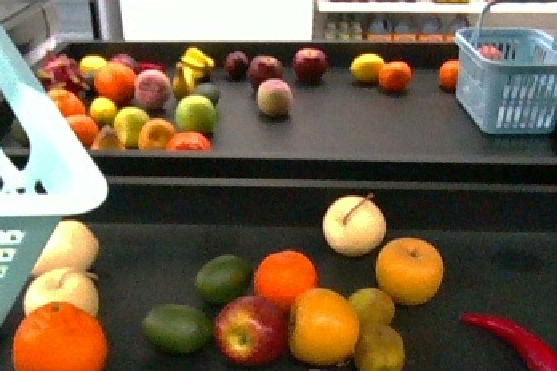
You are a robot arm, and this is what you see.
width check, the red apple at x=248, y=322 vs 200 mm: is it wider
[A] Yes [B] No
B

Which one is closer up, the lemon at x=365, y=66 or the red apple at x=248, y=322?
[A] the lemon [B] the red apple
B

